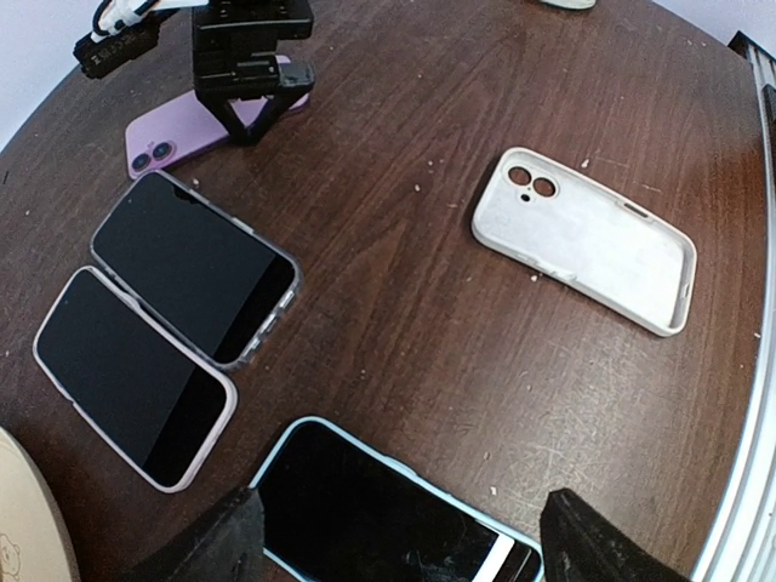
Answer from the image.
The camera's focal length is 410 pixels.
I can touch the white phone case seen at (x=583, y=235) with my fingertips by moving 0.114 m right, 0.028 m up and 0.172 m forward.
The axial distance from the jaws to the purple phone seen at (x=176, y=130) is 0.221 m.
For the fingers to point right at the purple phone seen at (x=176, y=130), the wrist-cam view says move up.
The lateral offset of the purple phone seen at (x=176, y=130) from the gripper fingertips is 0.169 m left.
